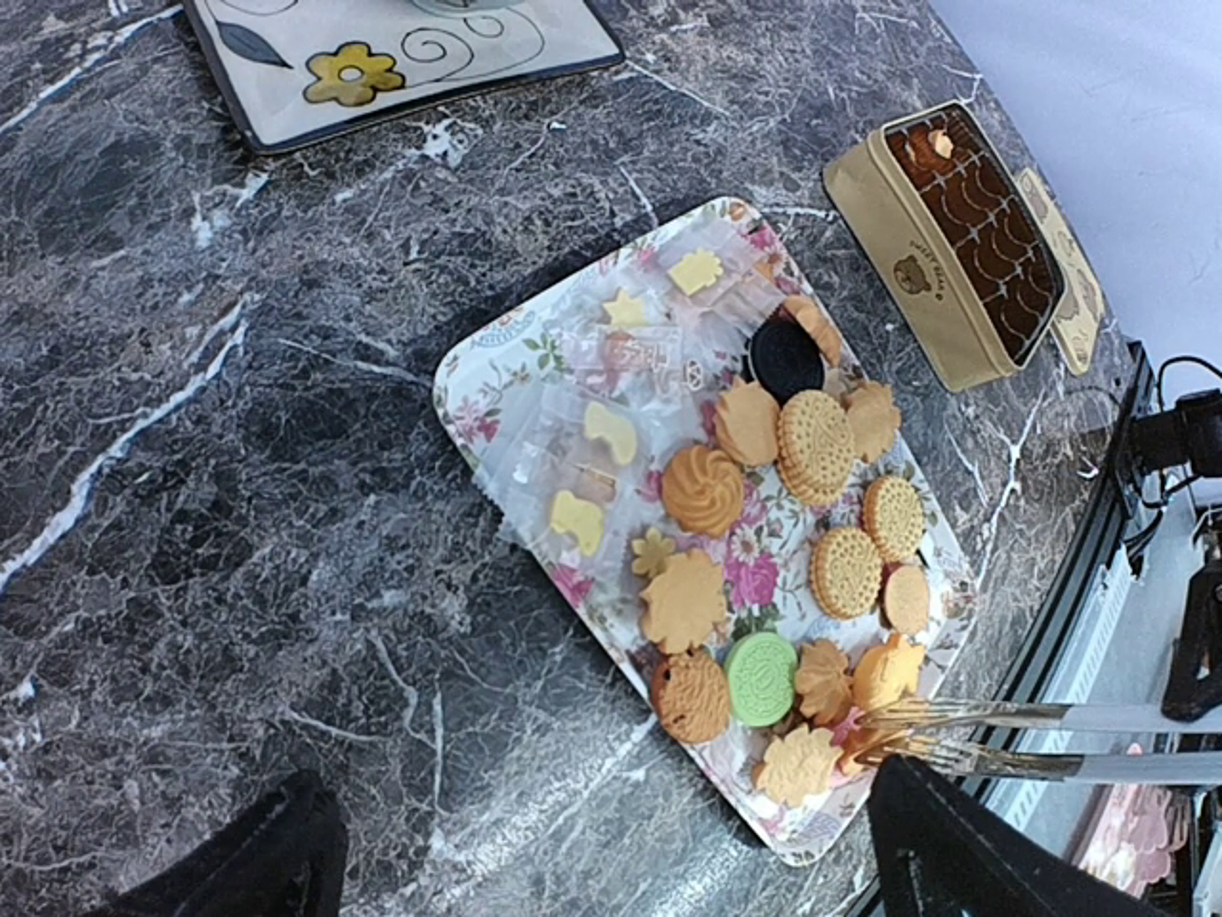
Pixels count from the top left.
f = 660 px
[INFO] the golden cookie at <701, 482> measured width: 4.0 centimetres
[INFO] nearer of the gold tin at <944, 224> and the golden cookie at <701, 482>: The golden cookie
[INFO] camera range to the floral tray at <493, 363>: 26.2 centimetres
